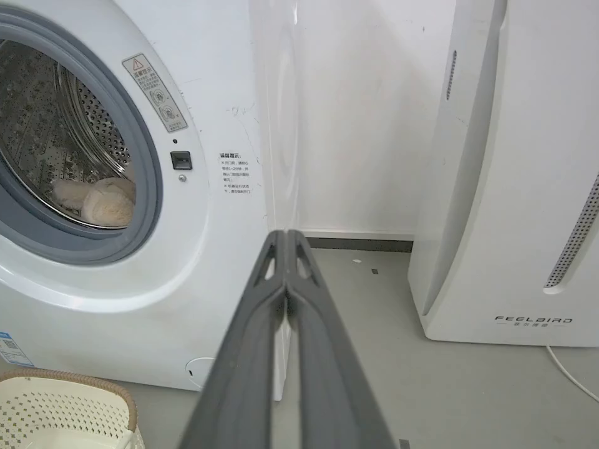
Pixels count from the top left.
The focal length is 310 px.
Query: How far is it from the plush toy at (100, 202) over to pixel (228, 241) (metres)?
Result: ~0.325 m
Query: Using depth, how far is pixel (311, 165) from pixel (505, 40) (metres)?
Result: It comes to 0.534 m.
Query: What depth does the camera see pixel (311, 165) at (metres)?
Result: Depth: 0.869 m.
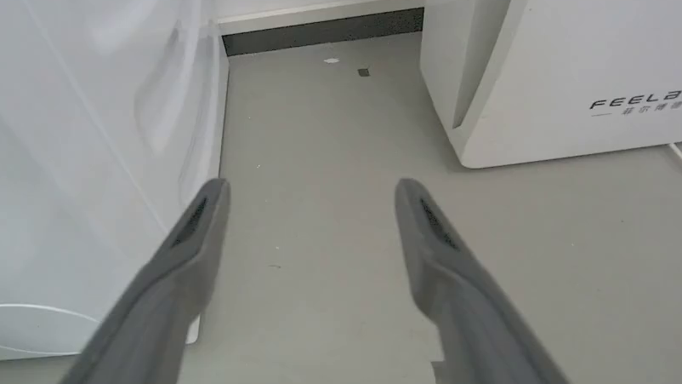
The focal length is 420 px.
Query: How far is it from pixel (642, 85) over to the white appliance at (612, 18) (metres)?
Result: ~0.105 m
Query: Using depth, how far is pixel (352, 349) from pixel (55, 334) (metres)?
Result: It comes to 0.255 m.
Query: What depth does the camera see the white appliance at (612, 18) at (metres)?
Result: Depth: 0.348 m.
